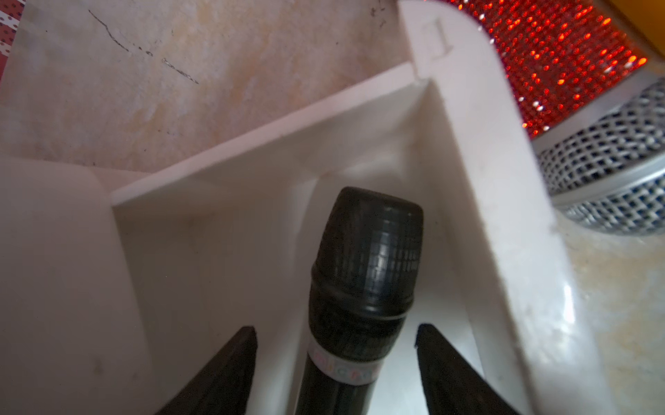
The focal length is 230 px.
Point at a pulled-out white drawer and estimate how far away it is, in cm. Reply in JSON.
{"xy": [478, 179], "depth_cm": 5.6}
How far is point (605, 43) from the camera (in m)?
0.079
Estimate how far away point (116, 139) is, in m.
0.198
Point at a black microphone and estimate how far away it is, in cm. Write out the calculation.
Pixel: (363, 265)
Opposite edges: (309, 298), (406, 315)
Size in the image = √((406 - 309)² + (315 - 298)²) = 98 px
True size ≈ 3.7 cm
Depth = focal length × true size / size in the image = 230 × 3.7 / 98 = 8.7 cm
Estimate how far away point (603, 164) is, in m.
0.076
